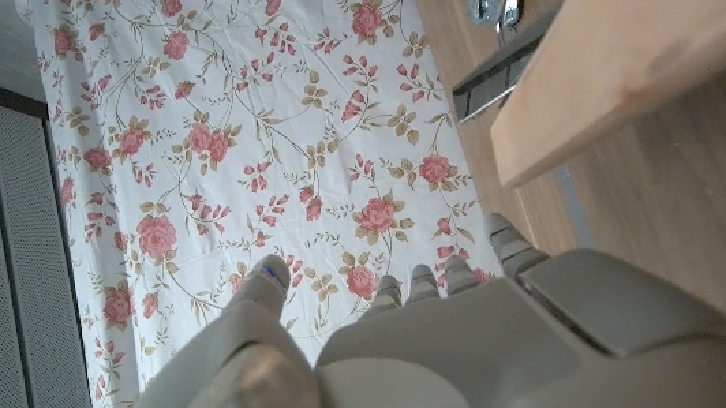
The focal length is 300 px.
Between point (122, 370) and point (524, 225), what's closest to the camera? point (524, 225)
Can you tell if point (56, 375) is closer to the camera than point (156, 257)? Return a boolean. False
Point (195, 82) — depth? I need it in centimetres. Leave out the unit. 63.4
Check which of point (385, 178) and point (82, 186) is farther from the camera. point (82, 186)
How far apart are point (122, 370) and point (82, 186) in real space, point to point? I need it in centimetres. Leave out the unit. 37.4
